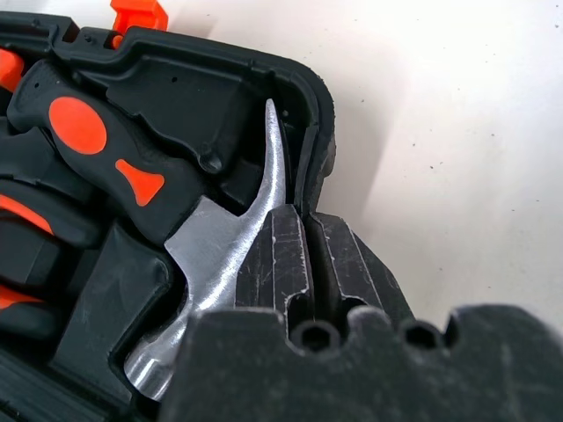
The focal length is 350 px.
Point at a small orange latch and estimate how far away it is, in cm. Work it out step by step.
Position in the image: (145, 13)
Opposite edges: (114, 24), (167, 22)
Span in the image = sqrt((167 - 114)^2 + (24 - 22)^2) = 53 px
Real span: about 2.7 cm
Depth = focal length * real span / span in the image = 350 * 2.7 / 53 = 17.8 cm
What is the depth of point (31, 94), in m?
0.15
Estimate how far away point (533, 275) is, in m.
0.11
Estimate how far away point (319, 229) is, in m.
0.09
